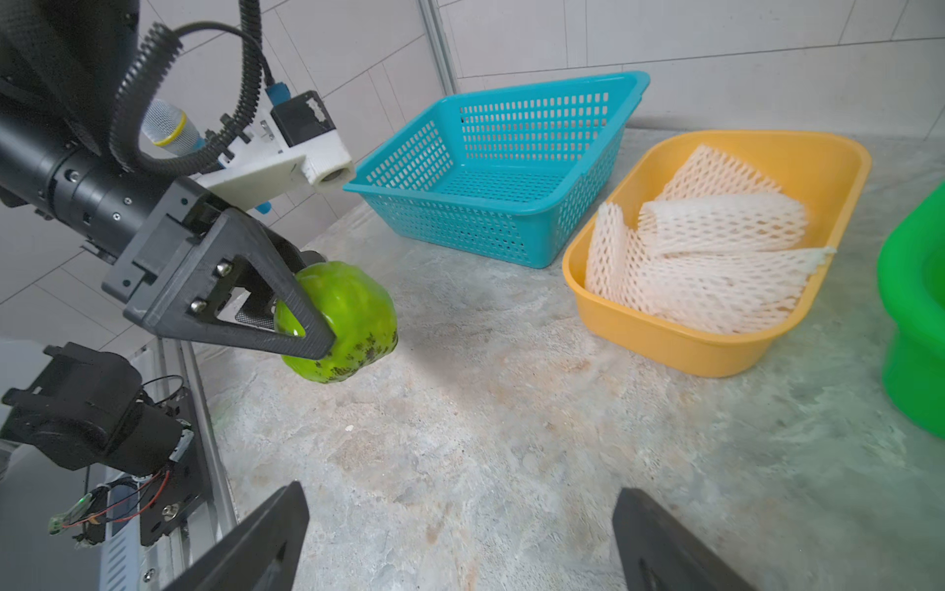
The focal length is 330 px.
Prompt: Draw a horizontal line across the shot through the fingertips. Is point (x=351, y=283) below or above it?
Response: above

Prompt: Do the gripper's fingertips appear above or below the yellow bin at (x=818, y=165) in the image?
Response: below

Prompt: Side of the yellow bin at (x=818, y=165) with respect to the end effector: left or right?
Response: right

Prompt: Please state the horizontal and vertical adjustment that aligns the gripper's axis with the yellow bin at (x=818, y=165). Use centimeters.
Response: 31.8 centimetres right; 6.7 centimetres up

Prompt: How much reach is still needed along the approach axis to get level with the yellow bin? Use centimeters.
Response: 25.9 centimetres

